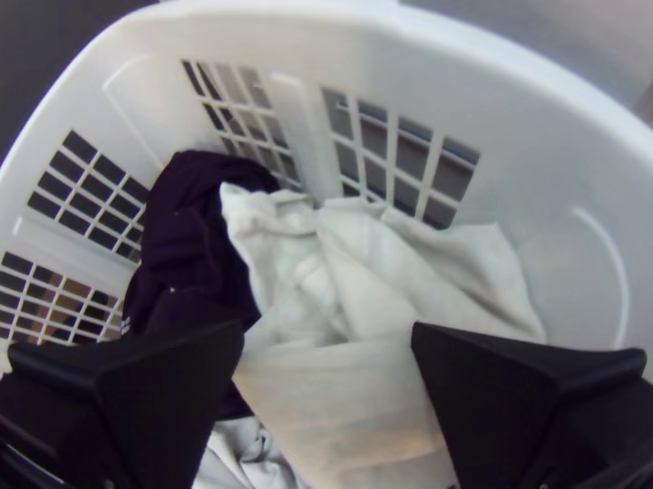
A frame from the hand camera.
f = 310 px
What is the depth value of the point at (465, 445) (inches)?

2.7

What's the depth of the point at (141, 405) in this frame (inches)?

2.0

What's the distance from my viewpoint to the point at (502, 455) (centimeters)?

5.2

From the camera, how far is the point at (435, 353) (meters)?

0.091

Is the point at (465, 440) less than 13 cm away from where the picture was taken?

yes

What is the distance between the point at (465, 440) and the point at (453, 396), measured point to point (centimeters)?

1.4

